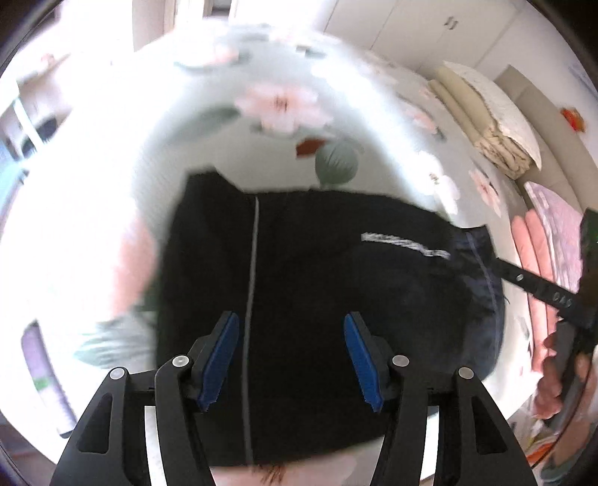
the point at 216,130/the point at 454,157 farther from lens ... point at 454,157
depth to the floral bedspread seen at 283,104 (cm) ... 40.8
